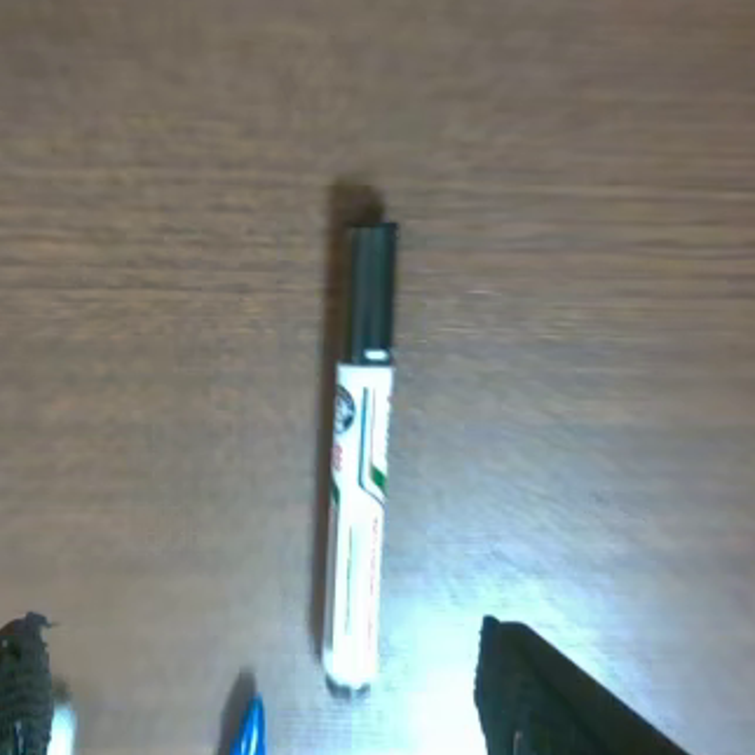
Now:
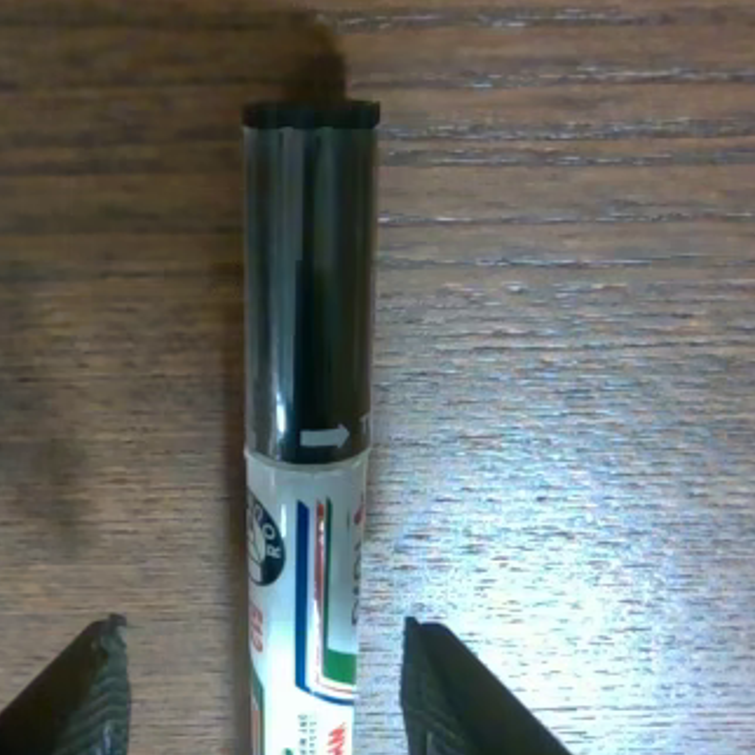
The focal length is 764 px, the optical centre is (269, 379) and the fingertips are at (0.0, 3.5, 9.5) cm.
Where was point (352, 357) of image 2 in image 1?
[388, 325]
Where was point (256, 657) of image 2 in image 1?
[336, 473]
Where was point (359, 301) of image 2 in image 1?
[389, 305]
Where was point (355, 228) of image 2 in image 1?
[389, 274]
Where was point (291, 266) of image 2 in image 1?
[365, 285]
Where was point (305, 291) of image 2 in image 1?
[370, 296]
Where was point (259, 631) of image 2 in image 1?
[339, 458]
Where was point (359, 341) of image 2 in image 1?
[391, 319]
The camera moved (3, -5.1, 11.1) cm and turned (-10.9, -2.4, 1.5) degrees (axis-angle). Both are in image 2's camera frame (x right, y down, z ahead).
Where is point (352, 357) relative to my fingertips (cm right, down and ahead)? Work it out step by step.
Match in image 1: (388, 325)
Lens distortion: small
With the camera's turn undone = (388, 325) rotated by (10.9, 2.4, -1.5) degrees = (422, 170)
Parallax in y = 170 - 357 = -187 px
Pixels from centre = 170 - 379 = -209 px
Depth = (focal length × move down - pixels from centre × move ahead) / parallax = (764 × (-5.1) - (-209) × 11.1) / (-187) = (-3896.4 - (-2319.9)) / (-187) = -1576.5 / (-187) = 8.4 cm
Right of the camera = (x - centre x) × depth / focal length = (352 - 269) × 8.4 / 764 = 0.9 cm
Down from the camera = (y - centre y) × depth / focal length = (357 - 379) × 8.4 / 764 = -0.2 cm
Offset = (right, down, depth) - fingertips = (0.9, -0.2, 8.4) - (0.0, 3.5, 9.5) = (0.9, -3.7, -1.1) cm
Between the fingers? no
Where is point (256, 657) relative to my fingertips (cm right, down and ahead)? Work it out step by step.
Match in image 1: (336, 473)
Lens distortion: small
With the camera's turn undone = (336, 473) rotated by (10.9, 2.4, -1.5) degrees = (369, 325)
Parallax in y = 325 - 657 = -332 px
Pixels from centre = 325 - 379 = -54 px
Depth = (focal length × move down - pixels from centre × move ahead) / parallax = (764 × (-5.1) - (-54) × 11.1) / (-332) = (-3896.4 - (-599.4)) / (-332) = -3297 / (-332) = 9.9 cm
Right of the camera = (x - centre x) × depth / focal length = (256 - 269) × 9.9 / 764 = -0.2 cm
Down from the camera = (y - centre y) × depth / focal length = (657 - 379) × 9.9 / 764 = 3.6 cm
Offset = (right, down, depth) - fingertips = (-0.2, 3.6, 9.9) - (0.0, 3.5, 9.5) = (-0.2, 0.1, 0.4) cm
Between the fingers? yes
